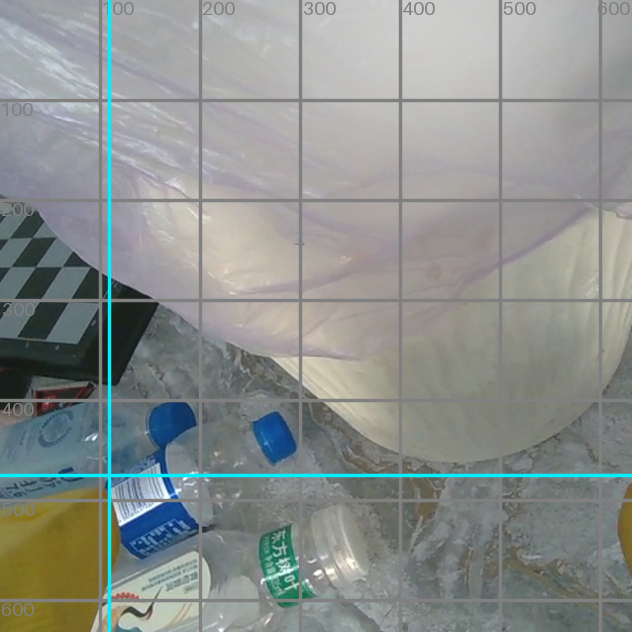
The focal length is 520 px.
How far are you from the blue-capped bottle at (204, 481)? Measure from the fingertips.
0.250 m.
